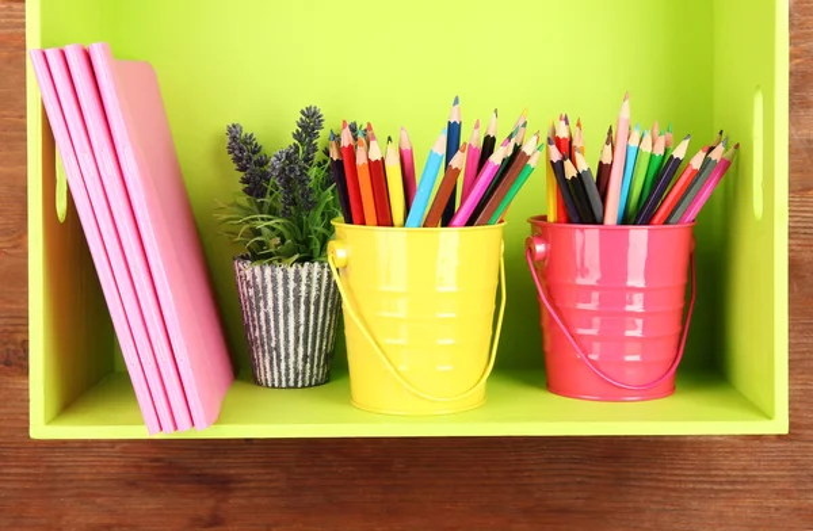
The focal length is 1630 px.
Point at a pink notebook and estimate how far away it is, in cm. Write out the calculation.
Position in the image: (165, 228)
Endpoints: (106, 44), (214, 420)
Size in pixels = sqrt((214 - 106)^2 + (420 - 44)^2) = 391 px
Physical size: about 21.7 cm
Depth = focal length * physical size / size in pixels = 1630 * 21.7 / 391 = 90.5 cm
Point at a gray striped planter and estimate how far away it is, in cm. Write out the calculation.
Position in the image: (289, 321)
Endpoints: (278, 266), (301, 386)
Size in pixels = sqrt((301 - 278)^2 + (386 - 266)^2) = 122 px
Physical size: about 7.3 cm
Depth = focal length * physical size / size in pixels = 1630 * 7.3 / 122 = 97.5 cm
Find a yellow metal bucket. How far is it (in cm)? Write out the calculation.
Position in the image: (419, 314)
Endpoints: (413, 229), (424, 413)
Size in pixels = sqrt((424 - 413)^2 + (413 - 229)^2) = 184 px
Physical size: about 10.3 cm
Depth = focal length * physical size / size in pixels = 1630 * 10.3 / 184 = 91.2 cm
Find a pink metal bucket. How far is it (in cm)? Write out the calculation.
Position in the image: (611, 306)
Endpoints: (602, 225), (623, 400)
Size in pixels = sqrt((623 - 602)^2 + (400 - 225)^2) = 176 px
Physical size: about 10.1 cm
Depth = focal length * physical size / size in pixels = 1630 * 10.1 / 176 = 93.5 cm
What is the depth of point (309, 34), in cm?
101.9
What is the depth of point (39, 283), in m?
0.874
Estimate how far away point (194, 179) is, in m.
1.025
